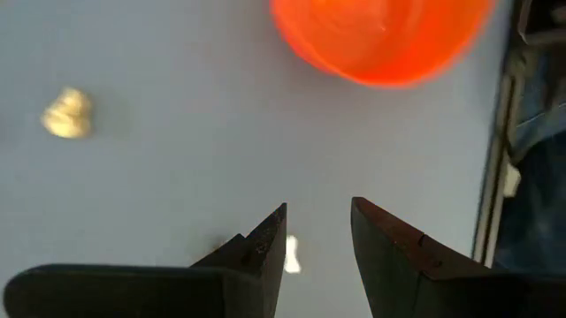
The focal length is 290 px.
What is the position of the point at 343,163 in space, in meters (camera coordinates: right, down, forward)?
(0.039, 0.001, 0.192)

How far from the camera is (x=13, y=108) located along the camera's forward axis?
0.468ft

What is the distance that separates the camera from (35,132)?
0.15 m

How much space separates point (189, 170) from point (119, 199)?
42 millimetres

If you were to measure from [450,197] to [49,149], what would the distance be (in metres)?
0.26

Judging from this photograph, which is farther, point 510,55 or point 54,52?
point 510,55

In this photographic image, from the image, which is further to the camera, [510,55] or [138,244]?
[510,55]

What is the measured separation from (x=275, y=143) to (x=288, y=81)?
38mm

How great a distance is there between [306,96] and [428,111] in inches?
3.57

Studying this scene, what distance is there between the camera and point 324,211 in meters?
0.20

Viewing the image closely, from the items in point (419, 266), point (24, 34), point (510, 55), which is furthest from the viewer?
point (510, 55)

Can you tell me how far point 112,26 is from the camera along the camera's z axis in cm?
14.7

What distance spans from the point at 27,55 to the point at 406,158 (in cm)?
22.8

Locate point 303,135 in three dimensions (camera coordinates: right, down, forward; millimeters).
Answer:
(12, -17, 182)

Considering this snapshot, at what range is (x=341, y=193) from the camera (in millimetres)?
196

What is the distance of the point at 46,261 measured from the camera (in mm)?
159

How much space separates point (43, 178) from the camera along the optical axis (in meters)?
0.15

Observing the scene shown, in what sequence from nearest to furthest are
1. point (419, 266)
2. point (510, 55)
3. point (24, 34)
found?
point (419, 266), point (24, 34), point (510, 55)

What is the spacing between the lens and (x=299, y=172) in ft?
0.61

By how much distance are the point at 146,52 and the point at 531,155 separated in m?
0.27

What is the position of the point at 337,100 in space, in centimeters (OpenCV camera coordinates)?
(3.3, -4.0, 18.3)

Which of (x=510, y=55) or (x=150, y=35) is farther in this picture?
(x=510, y=55)

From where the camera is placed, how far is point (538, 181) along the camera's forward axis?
21.5 centimetres
